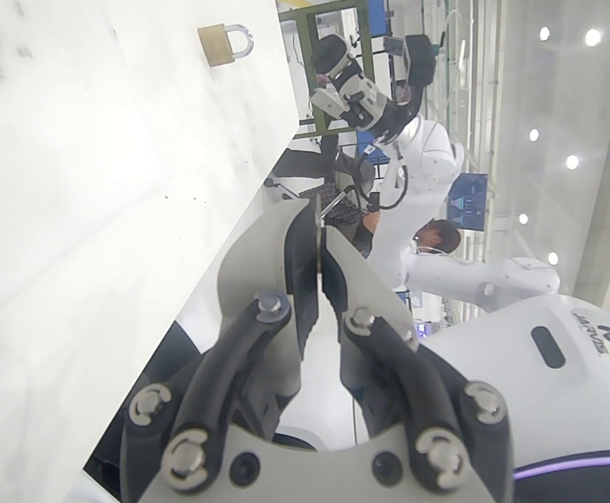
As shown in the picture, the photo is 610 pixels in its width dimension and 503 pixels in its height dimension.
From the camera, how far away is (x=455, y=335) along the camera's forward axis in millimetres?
524

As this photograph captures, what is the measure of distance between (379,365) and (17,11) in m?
0.279

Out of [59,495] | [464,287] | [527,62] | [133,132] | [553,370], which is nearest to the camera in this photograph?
[59,495]

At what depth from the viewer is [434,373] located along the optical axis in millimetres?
77

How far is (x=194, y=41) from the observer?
0.392 meters

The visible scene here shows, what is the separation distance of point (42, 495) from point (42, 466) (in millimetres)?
17

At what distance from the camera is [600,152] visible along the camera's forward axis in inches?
142.45

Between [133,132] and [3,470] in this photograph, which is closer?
[3,470]

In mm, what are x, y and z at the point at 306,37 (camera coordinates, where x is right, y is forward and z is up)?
(4, 1765, 1168)

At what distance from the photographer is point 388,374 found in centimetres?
7.9

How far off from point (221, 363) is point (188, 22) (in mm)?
433

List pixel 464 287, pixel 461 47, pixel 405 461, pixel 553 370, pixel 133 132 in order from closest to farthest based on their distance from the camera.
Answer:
pixel 405 461 < pixel 133 132 < pixel 553 370 < pixel 464 287 < pixel 461 47

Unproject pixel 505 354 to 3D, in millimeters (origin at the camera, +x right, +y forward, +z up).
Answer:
(273, 445, -141)

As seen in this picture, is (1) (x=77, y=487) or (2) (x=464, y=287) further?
(2) (x=464, y=287)

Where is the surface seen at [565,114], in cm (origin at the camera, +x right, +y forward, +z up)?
(332.3, 388.9, 174.0)

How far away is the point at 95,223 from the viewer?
0.251m

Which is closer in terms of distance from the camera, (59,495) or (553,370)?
(59,495)

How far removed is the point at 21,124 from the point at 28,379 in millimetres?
149

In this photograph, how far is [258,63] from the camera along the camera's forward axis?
0.585 m

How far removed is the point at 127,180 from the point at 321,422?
1.225 ft

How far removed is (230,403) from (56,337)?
0.668ft

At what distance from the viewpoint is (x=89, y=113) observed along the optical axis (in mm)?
245

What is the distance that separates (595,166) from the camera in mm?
3729
